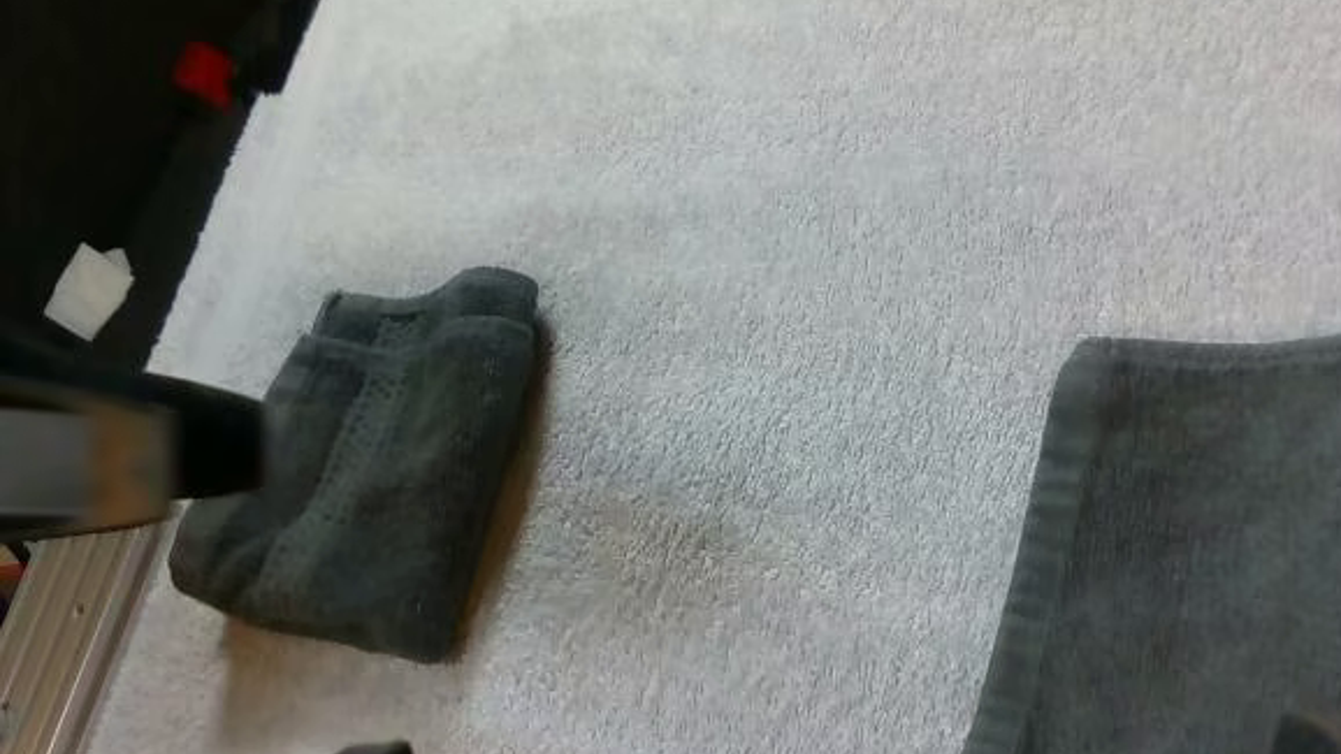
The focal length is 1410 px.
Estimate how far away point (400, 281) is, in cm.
64.7
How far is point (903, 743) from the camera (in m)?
0.439
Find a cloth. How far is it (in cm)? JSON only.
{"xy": [395, 404], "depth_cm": 57.0}
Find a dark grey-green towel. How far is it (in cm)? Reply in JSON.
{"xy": [1256, 532], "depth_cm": 40.6}
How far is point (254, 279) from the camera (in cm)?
70.6
